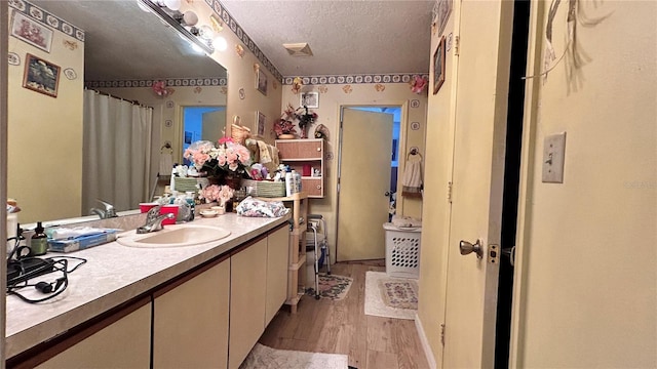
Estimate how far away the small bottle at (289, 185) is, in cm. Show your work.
Opposite edges: (289, 171), (290, 196)
Physical size ≈ 19.9 cm
Size in pixels = √((290 - 289)² + (196 - 171)²) = 25 px
Focal length ≈ 270 px
Distance = focal length × physical size / size in pixels = 270 × 19.9 / 25 = 214.9 cm
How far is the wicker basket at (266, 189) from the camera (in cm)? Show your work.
Opposite edges: (241, 188), (285, 189)
Physical size ≈ 34.3 cm
Size in pixels = √((285 - 241)² + (189 - 188)²) = 44 px
Distance = focal length × physical size / size in pixels = 270 × 34.3 / 44 = 210.5 cm
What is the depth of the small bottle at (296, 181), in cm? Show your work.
Opposite edges: (294, 170), (296, 193)
Physical size ≈ 18.8 cm
Size in pixels = √((296 - 294)² + (193 - 170)²) = 23 px
Distance = focal length × physical size / size in pixels = 270 × 18.8 / 23 = 220.7 cm
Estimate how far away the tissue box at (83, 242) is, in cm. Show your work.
Opposite edges: (48, 247), (116, 235)
Physical size ≈ 24.3 cm
Size in pixels = √((116 - 48)² + (247 - 235)²) = 69 px
Distance = focal length × physical size / size in pixels = 270 × 24.3 / 69 = 95.1 cm
